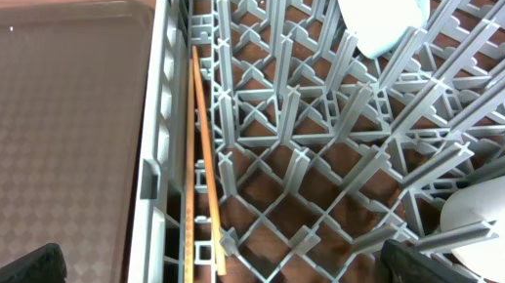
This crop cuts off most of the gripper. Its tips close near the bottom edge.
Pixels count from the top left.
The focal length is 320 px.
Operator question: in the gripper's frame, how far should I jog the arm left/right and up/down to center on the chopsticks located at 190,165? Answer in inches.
left 0.9 inches and down 2.5 inches
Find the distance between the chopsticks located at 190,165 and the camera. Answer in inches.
11.8 inches
